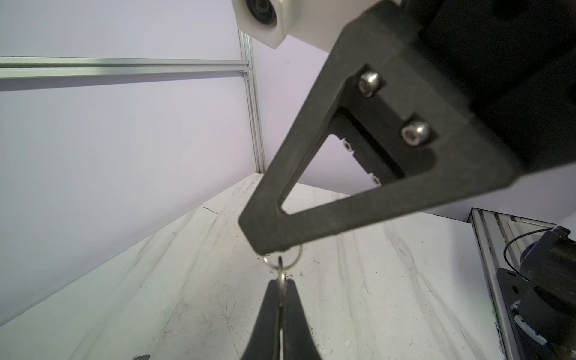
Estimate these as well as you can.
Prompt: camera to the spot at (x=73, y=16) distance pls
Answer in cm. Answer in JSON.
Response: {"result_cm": 37.4}

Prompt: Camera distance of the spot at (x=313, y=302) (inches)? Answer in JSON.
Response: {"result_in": 13.9}

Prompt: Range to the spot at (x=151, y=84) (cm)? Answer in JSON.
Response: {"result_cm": 51.0}

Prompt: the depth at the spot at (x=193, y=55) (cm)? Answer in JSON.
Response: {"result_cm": 57.8}

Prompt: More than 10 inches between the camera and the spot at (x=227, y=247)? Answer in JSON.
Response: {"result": true}

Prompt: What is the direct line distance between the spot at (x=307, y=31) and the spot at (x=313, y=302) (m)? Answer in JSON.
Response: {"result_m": 0.373}

